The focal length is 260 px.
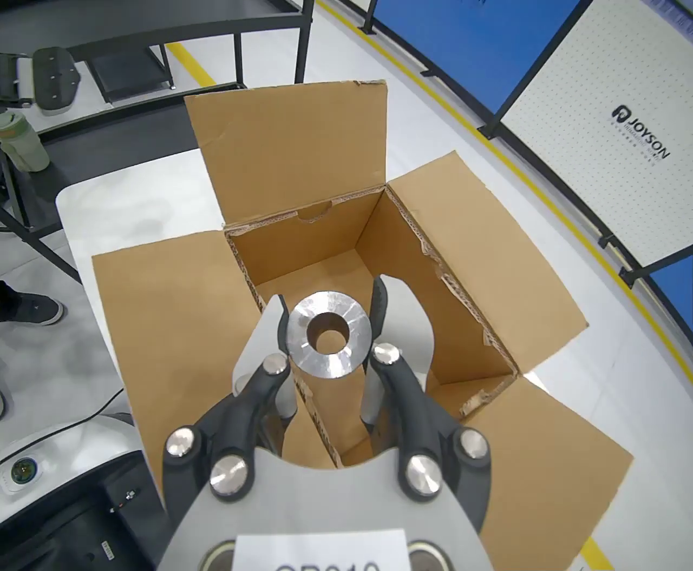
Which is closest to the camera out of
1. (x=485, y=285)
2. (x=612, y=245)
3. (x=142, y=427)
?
(x=142, y=427)

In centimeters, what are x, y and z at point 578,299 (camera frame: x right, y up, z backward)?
(147.0, -7.7, -151.3)

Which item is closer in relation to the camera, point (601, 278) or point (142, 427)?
point (142, 427)

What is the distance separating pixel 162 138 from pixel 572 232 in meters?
2.437

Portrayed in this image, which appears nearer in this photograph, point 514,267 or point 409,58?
point 514,267

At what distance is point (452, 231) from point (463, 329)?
0.131 metres

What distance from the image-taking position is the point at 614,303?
1.568 m

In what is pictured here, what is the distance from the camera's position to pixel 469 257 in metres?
0.337

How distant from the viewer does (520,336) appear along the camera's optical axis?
0.307 meters

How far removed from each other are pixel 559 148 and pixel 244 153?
234.9cm

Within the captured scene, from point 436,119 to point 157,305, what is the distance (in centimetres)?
237.5

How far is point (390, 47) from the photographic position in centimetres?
228.2

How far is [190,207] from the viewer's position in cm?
47.7

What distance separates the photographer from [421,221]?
35.2cm

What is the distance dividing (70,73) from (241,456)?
1.221ft

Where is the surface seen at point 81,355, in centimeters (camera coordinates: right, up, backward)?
(-92.0, -24.5, -89.7)

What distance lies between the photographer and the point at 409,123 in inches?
73.74

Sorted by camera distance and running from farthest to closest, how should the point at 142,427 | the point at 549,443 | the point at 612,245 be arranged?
the point at 612,245 > the point at 549,443 > the point at 142,427

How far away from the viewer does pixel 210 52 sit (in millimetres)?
1589

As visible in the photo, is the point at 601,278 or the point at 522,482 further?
the point at 601,278

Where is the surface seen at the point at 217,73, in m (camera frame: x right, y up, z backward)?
(-0.744, 1.321, -1.524)

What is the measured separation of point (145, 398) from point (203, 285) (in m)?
0.103

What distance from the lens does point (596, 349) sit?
1382 millimetres
